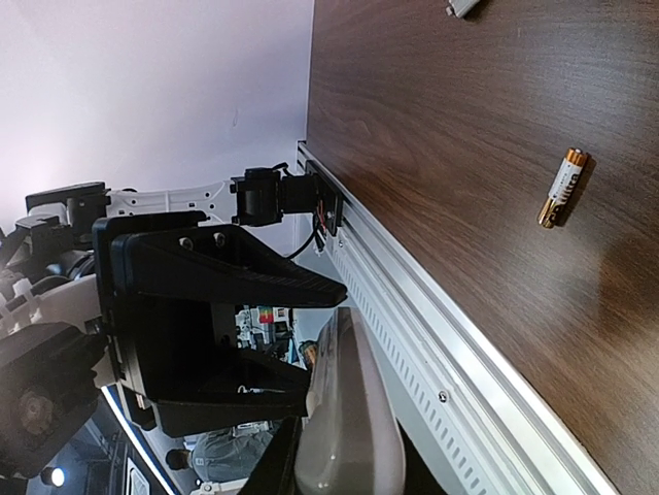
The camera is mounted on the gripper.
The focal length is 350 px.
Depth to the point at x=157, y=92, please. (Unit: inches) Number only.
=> 23.4
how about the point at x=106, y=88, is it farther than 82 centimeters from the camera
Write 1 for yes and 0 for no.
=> 0
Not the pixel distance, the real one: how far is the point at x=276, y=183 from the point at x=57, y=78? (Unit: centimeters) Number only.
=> 54.8
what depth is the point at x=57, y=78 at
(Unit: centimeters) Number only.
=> 50.9
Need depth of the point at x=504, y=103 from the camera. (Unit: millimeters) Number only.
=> 183
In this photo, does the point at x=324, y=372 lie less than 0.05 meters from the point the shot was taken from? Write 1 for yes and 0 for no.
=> 0
